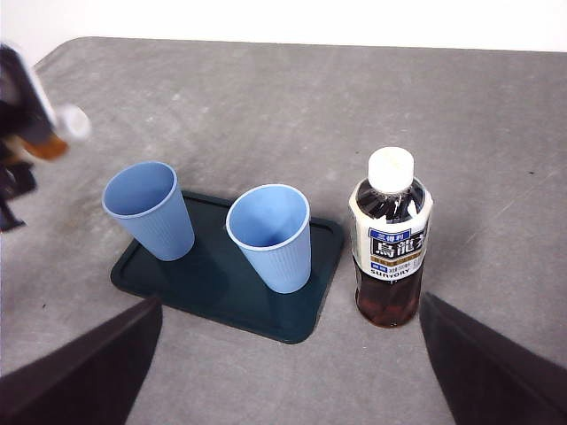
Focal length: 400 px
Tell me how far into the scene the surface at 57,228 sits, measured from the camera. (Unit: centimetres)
56.8 centimetres
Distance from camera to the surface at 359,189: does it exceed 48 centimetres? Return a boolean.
false
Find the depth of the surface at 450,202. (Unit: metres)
0.498 metres
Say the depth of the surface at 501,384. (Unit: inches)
3.2 inches
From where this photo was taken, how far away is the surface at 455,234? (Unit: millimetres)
469 millimetres
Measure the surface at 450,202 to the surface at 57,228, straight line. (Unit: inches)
21.1 inches
